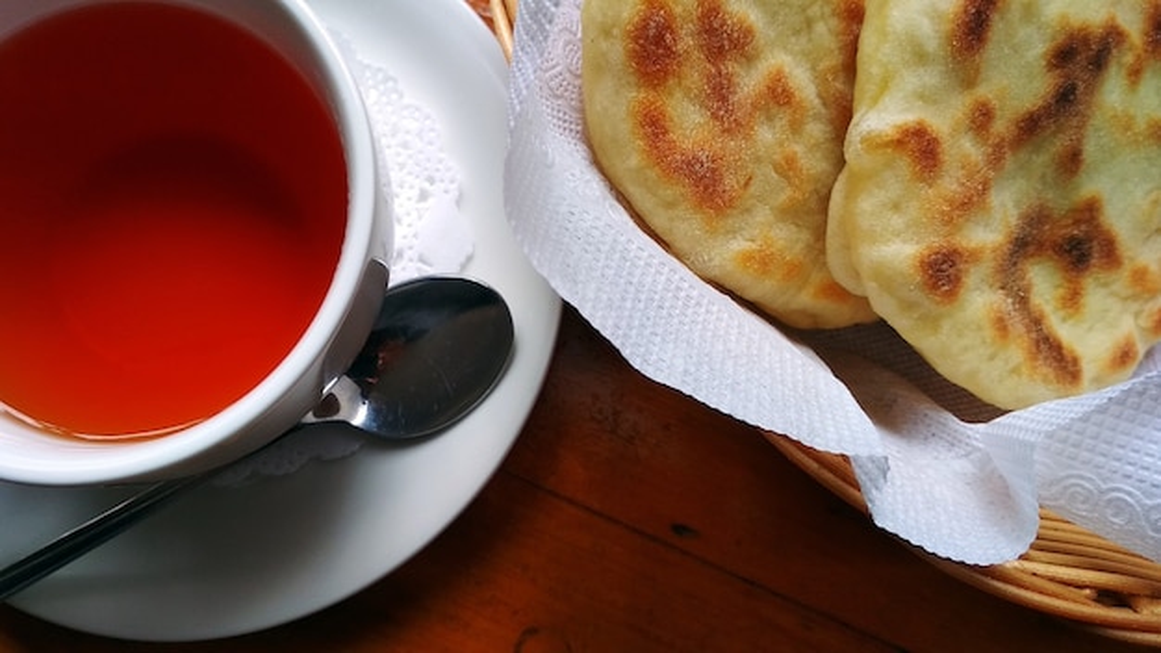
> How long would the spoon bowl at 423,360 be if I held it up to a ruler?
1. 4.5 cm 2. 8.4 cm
1. 4.5 cm
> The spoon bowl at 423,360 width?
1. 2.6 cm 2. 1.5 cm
1. 2.6 cm
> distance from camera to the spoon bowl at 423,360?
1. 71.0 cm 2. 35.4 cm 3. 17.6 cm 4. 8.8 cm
2. 35.4 cm
